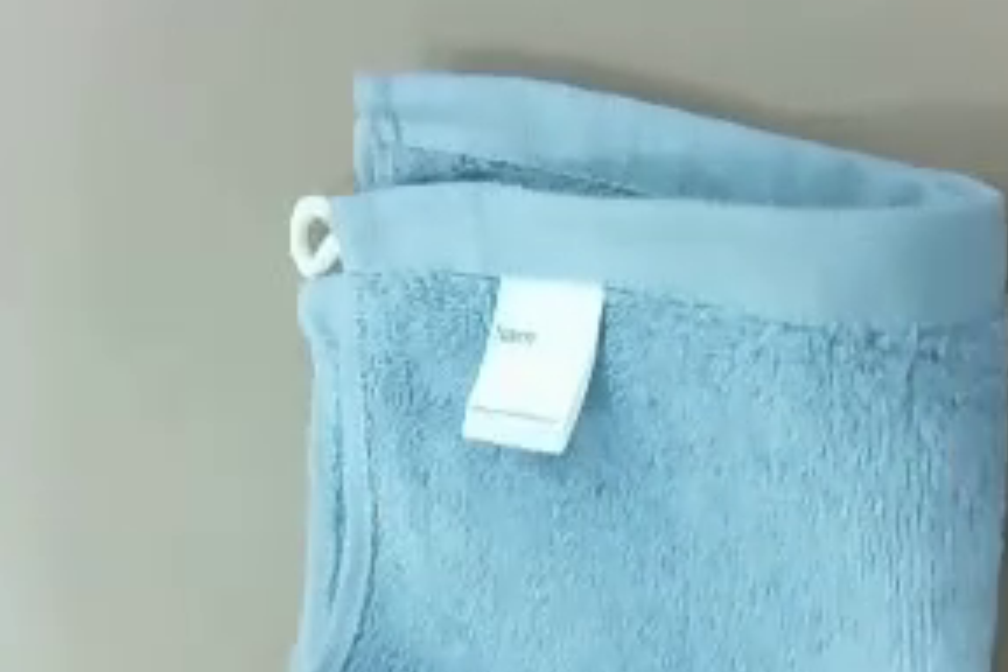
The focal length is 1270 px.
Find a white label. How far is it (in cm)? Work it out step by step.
Pixel: (544, 344)
Edges: (513, 447), (558, 281)
Span in pixels = sqrt((558 - 513)**2 + (447 - 281)**2) = 172 px
Actual span ~ 3.4 cm
Depth = focal length * actual span / span in pixels = 1270 * 3.4 / 172 = 25.1 cm
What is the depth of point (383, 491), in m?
0.292
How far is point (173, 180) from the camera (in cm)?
36.2
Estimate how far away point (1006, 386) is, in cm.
19.4
